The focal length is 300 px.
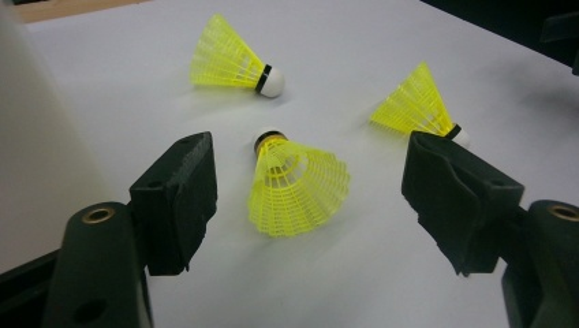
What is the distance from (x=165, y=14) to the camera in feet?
1.215

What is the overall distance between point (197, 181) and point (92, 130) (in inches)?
7.63

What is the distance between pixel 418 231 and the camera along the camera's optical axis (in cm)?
20.7

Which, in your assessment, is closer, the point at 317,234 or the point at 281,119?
the point at 317,234

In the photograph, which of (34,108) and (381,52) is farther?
(381,52)

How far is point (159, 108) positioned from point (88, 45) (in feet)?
0.427

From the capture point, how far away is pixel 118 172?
8.20 inches

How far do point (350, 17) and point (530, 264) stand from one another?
443 mm

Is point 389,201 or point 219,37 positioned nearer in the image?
point 389,201

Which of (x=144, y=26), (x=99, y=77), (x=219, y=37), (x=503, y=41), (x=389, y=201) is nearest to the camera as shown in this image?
(x=389, y=201)

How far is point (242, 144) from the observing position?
0.792 feet

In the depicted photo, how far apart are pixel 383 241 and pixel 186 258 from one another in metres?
0.153

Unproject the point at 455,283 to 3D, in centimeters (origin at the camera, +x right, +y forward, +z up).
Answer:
(10.6, 18.6, -7.6)

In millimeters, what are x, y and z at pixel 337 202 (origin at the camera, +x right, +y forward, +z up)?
(33, 193, -26)

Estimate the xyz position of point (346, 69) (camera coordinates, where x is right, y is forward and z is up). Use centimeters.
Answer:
(6.6, 33.6, 10.7)

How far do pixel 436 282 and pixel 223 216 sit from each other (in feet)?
0.468

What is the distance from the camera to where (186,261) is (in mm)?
80

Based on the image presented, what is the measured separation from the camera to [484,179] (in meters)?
0.074

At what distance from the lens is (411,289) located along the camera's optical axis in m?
0.180

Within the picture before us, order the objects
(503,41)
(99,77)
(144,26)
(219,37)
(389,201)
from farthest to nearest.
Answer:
1. (503,41)
2. (144,26)
3. (99,77)
4. (219,37)
5. (389,201)

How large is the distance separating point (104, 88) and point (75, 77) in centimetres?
3.2

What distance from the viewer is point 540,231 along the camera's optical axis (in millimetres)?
63

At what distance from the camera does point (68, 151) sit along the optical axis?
21.2cm
